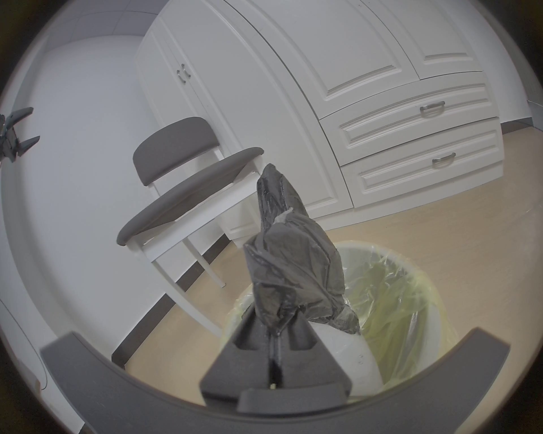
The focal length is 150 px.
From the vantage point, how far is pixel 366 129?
0.389 meters

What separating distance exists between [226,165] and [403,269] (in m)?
0.321

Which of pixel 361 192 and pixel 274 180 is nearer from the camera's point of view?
pixel 274 180

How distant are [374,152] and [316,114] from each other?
23.6 centimetres

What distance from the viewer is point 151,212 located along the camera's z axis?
0.756 ft

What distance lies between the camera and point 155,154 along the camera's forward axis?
0.498 metres

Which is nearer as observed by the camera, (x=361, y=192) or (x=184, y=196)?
(x=184, y=196)

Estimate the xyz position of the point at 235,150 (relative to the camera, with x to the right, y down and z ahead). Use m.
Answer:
(-0.164, -0.308, 0.626)

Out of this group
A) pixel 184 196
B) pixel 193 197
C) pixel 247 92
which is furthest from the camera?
pixel 247 92

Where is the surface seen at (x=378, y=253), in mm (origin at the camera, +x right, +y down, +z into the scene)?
(126, 43, 147)

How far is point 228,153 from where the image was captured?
64.7cm

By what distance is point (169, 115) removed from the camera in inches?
25.57

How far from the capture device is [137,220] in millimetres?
221

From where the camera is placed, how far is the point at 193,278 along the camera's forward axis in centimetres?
89.8

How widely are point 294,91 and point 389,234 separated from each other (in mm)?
604

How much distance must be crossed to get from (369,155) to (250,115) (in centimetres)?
47.5

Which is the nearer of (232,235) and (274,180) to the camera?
(274,180)

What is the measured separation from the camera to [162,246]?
0.258 meters

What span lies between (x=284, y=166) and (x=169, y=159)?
0.494m

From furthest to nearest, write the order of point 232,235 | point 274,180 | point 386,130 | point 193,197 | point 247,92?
1. point 232,235
2. point 247,92
3. point 386,130
4. point 193,197
5. point 274,180

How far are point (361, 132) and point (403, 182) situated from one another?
23.9cm

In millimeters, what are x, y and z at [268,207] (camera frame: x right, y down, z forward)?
(-2, -7, 100)

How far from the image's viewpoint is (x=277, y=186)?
101 mm
